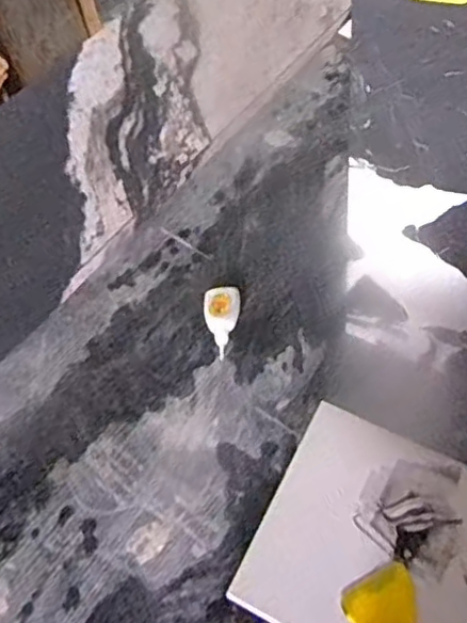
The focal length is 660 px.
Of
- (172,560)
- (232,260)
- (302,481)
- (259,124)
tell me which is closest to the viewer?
(302,481)

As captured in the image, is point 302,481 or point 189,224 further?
point 189,224

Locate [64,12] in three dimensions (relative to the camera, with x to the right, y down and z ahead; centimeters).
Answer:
(-50.1, -88.9, 189.7)

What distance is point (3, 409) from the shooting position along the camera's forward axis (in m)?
0.82

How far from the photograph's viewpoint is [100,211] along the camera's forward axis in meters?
0.71

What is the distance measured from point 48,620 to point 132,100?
55.5cm

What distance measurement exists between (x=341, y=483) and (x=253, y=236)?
467 millimetres

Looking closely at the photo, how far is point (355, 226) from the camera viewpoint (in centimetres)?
60.4

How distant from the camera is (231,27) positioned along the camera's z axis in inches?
32.30

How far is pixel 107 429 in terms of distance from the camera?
0.79 m

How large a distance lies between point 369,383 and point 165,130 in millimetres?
379

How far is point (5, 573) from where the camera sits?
72.9 cm

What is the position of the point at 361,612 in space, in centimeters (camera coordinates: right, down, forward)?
(8.2, 18.7, 44.3)

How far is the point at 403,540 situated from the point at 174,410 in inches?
14.78

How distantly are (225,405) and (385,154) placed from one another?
15.10 inches

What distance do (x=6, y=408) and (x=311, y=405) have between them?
355 mm

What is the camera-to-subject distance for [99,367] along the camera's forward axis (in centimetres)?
82.7

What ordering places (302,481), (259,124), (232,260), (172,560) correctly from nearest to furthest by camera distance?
(302,481)
(172,560)
(232,260)
(259,124)

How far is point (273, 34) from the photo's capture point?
803 millimetres

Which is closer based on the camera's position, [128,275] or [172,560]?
[172,560]

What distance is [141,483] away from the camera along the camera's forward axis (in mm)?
754

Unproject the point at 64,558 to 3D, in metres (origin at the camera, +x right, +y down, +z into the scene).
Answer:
(-0.169, 0.245, 0.730)
